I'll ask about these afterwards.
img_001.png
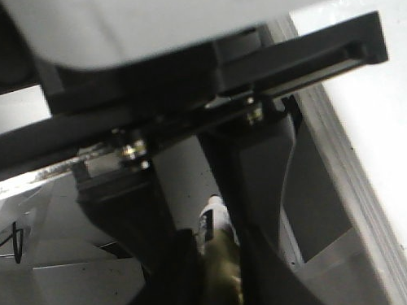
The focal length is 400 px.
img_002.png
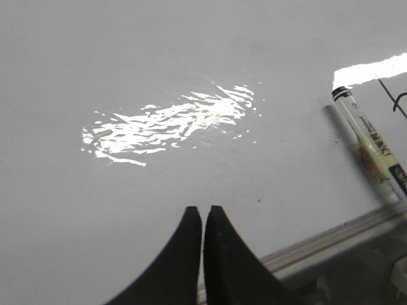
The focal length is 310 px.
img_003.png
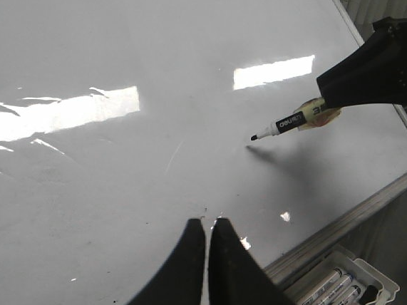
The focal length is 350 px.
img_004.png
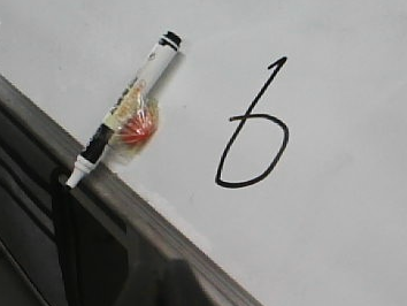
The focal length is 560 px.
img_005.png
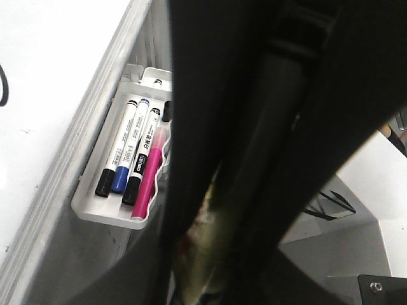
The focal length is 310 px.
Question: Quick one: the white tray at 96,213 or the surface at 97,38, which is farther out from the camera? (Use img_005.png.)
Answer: white tray at 96,213

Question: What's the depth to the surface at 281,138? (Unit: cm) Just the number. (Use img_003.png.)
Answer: 38

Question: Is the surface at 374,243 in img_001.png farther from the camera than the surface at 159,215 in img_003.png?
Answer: no

